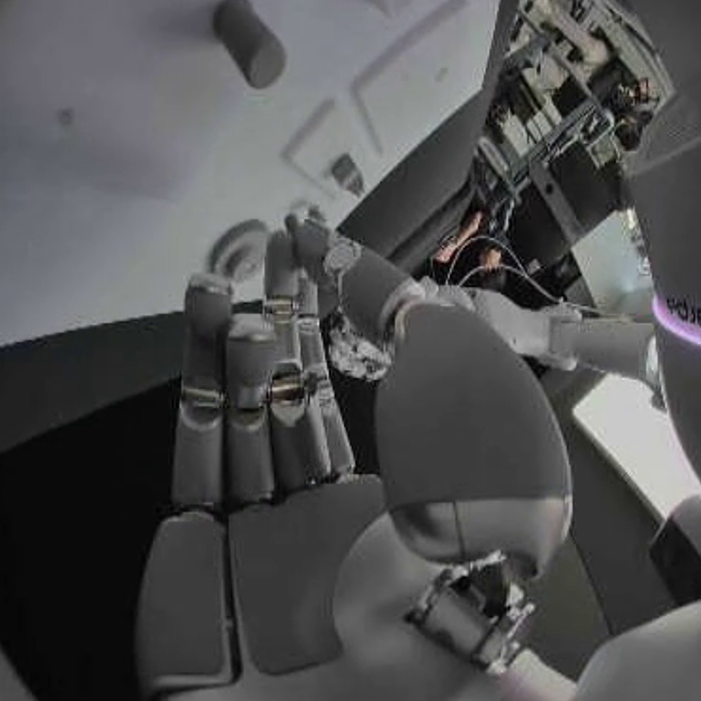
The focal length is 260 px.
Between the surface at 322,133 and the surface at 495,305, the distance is 421mm.
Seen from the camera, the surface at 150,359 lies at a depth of 252mm.
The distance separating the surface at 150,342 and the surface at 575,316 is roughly 765mm.
